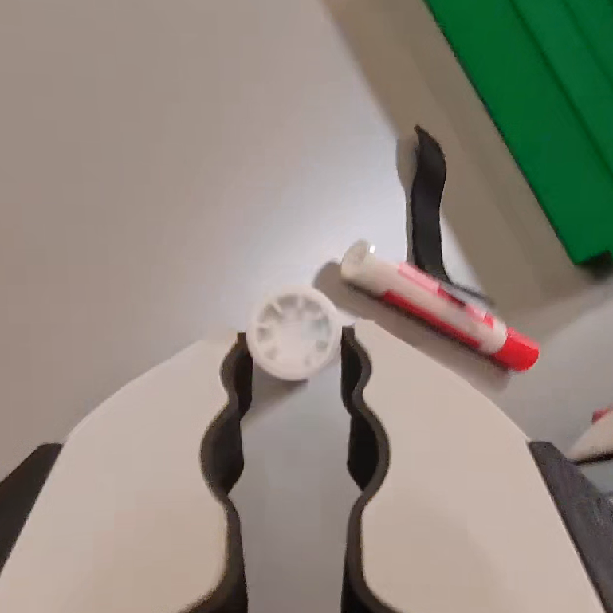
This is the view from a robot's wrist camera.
Checking: how far is the spot at 390,599 from my camera right now, in millimetres? Roughly is fine. Tell me briefly. Answer: 68 millimetres, roughly.
Checking: how far is the green plastic bin near 574,45 from my camera right now, in millimetres? Roughly is fine. Tell me briefly. Answer: 426 millimetres, roughly.
Checking: how far is the spot at 559,216 from my camera right now, in millimetres? Roughly is fine. Tell me briefly. Answer: 455 millimetres, roughly.
Checking: how far is the spot at 497,110 from my camera right now, in millimetres? Roughly is fine. Tell me briefly. Answer: 473 millimetres, roughly.
Checking: how far is the spot at 390,378 from my camera right now, in millimetres? Roughly is fine. Tell me briefly. Answer: 109 millimetres, roughly.
Checking: how far is the spot at 319,269 from my camera right now, in millimetres? Roughly is fine. Tell me briefly. Answer: 270 millimetres, roughly.
